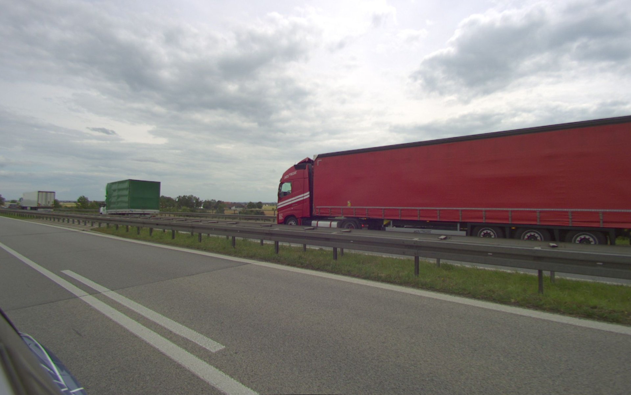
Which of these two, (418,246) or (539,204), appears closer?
(418,246)

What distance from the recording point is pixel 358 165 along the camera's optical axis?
1483 cm

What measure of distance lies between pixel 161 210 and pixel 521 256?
22.5 m

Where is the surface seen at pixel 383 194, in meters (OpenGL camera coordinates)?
(3.08, 0.07, -13.95)

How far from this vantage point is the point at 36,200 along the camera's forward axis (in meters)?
62.0

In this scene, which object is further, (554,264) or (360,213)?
(360,213)

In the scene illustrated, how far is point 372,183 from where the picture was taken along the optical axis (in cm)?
1431

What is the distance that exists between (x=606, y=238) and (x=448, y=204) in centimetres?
665

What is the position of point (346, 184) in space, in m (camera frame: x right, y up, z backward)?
(1.65, 0.56, -15.21)

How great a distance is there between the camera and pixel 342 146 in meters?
15.2

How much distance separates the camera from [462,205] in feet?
38.9

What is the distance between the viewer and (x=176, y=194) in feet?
78.0

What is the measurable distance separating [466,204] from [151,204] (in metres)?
19.7

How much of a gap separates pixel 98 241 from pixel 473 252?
42.2ft

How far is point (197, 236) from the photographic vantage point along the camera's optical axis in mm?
13123

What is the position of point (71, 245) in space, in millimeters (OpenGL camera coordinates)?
(-8226, -1639, -11270)

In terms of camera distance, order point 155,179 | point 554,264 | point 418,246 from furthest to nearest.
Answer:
point 155,179 > point 418,246 > point 554,264

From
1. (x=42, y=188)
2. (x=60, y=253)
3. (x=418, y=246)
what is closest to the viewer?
(x=418, y=246)

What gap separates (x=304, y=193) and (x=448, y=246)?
1173cm

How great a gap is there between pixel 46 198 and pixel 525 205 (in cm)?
7492

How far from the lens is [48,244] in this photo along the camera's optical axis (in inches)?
456

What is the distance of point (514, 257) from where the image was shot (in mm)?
4966
